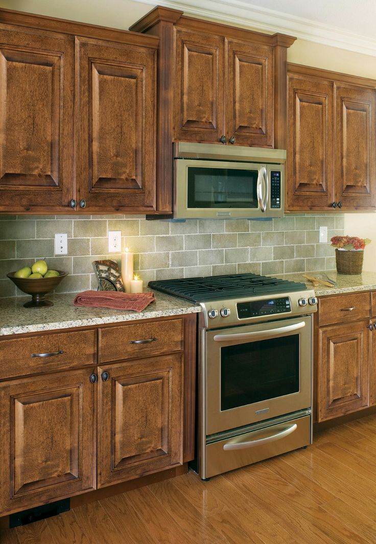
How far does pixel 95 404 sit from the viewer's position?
2236 millimetres

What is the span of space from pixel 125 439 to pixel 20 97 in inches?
66.3

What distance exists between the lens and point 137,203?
2.58 meters

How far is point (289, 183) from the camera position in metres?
3.12

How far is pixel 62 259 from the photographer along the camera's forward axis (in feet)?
8.96

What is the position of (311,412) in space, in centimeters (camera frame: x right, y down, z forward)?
(75, 85, 292)

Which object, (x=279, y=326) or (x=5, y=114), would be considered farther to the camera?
(x=279, y=326)

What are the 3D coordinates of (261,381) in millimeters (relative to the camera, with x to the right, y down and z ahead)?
(410, 614, 2691)

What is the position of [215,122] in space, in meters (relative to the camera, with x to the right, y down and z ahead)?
(0.16, -0.85, 2.75)

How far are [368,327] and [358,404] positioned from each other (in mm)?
513

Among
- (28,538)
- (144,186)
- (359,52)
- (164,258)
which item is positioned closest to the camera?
(28,538)

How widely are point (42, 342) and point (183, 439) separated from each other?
926 mm

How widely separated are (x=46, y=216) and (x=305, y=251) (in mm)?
1992

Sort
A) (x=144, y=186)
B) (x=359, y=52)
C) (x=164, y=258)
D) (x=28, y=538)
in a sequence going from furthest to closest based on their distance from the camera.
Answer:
(x=359, y=52)
(x=164, y=258)
(x=144, y=186)
(x=28, y=538)

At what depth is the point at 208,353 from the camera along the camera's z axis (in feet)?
8.11

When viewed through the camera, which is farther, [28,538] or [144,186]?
[144,186]

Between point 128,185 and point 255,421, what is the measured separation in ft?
4.82

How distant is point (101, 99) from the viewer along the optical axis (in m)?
2.41

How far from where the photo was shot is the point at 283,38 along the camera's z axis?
2.91m

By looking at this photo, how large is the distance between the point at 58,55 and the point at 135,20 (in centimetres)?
79

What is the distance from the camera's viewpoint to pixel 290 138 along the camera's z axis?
10.2 ft

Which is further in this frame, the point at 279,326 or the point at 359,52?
the point at 359,52

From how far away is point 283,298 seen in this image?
2693mm
